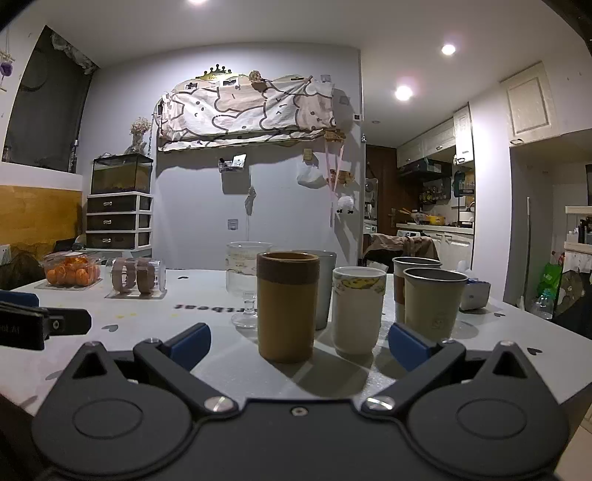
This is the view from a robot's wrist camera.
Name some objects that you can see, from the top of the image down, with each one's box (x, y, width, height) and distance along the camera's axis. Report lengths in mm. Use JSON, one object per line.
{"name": "white cartoon fabric cover", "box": [155, 75, 180, 76], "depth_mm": 1243}
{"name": "glass fish tank", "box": [91, 153, 63, 42], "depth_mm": 1117}
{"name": "black drawer cabinet", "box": [87, 195, 49, 18], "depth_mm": 1102}
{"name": "black drawer cabinet", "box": [87, 214, 49, 17], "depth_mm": 1110}
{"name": "black drawer cabinet", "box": [87, 233, 48, 17], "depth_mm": 1110}
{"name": "clear glass goblet", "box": [226, 242, 46, 87], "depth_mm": 375}
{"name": "gray cup", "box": [294, 249, 43, 81], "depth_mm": 379}
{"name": "brown cup", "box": [257, 252, 62, 111], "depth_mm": 281}
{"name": "white cup with brown band", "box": [393, 257, 49, 67], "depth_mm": 398}
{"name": "white floral cup", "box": [332, 267, 55, 88], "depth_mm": 295}
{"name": "beige metal cup", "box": [403, 268, 65, 74], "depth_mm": 275}
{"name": "white tissue box", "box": [460, 279, 31, 32], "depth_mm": 459}

